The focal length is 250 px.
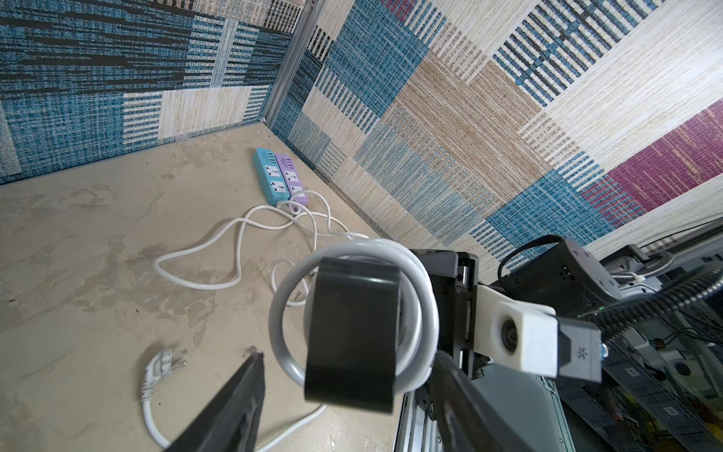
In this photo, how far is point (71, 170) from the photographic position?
40.2cm

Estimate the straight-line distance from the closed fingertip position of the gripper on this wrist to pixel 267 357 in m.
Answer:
0.379

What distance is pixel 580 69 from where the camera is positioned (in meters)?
0.512

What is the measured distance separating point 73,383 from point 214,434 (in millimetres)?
377

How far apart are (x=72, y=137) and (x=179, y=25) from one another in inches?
9.33

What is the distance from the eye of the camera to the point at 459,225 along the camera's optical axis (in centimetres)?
75.3

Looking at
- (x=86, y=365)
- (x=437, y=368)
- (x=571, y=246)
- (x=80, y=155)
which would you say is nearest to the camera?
(x=437, y=368)

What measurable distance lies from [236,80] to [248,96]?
0.083 meters

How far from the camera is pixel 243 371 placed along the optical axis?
3.13 inches

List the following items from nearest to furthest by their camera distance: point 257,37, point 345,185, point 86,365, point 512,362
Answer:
point 512,362 < point 86,365 < point 257,37 < point 345,185

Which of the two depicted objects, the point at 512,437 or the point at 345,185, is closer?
the point at 512,437

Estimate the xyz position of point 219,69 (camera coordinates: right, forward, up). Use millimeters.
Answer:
(-280, 547, 303)

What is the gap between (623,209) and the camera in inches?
23.33

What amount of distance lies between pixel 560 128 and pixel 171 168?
0.837m

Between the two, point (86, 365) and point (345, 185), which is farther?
point (345, 185)

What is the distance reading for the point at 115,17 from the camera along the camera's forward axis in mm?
341

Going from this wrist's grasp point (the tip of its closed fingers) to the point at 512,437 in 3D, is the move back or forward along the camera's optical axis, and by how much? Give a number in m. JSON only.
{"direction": "back", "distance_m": 0.035}

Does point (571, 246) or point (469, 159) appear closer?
point (571, 246)

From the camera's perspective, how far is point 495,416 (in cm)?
6.6

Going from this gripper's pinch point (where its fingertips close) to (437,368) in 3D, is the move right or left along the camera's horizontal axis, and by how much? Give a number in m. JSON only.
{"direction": "right", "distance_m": 0.031}

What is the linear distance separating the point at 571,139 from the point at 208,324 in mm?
804

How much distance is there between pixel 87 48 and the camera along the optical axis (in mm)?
339

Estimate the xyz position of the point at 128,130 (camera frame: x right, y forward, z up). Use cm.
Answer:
(-40.9, 46.7, 15.5)

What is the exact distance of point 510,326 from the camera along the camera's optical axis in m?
0.162

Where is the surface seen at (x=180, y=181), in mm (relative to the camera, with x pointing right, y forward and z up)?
(-337, 505, 71)

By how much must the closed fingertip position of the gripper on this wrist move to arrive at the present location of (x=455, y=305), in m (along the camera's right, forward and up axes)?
(0.088, 0.116, -0.017)

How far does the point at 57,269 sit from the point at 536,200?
0.923m
